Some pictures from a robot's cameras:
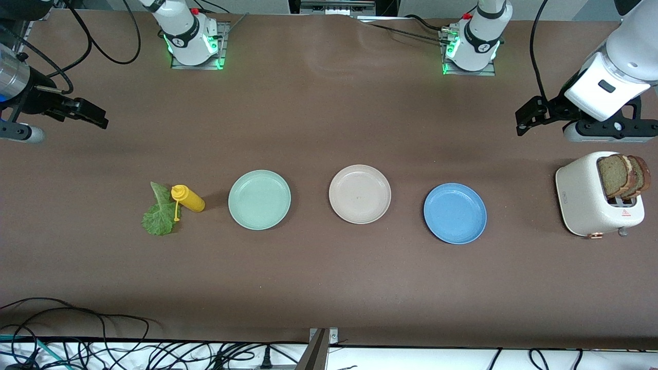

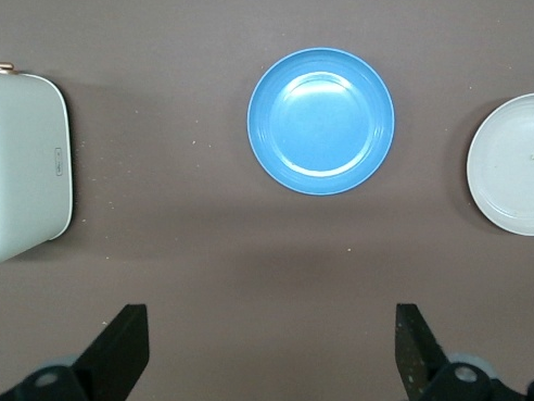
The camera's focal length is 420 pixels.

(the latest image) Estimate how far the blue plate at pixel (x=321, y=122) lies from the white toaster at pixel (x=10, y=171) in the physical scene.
14.9 in.
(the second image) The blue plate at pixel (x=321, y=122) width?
7.8 in.
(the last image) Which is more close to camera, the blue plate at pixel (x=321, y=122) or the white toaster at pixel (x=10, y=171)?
The white toaster.
